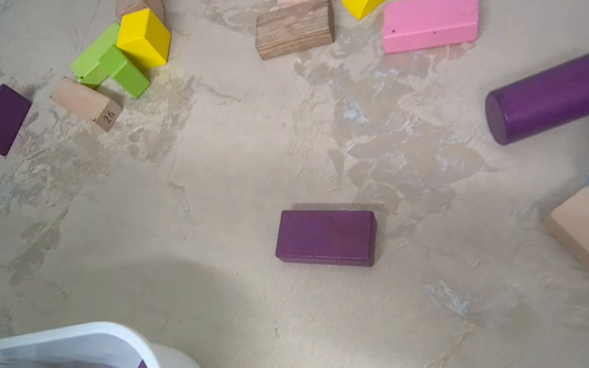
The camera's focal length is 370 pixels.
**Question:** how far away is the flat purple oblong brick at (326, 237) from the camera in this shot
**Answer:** About 22.4 centimetres from the camera.

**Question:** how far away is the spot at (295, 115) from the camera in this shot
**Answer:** About 28.8 centimetres from the camera.

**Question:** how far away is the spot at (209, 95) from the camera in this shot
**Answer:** About 32.6 centimetres from the camera.

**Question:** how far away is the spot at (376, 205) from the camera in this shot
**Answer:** About 23.8 centimetres from the camera.

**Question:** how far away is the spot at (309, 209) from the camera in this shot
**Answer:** About 25.3 centimetres from the camera.

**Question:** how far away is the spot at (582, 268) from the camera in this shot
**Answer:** About 18.6 centimetres from the camera.

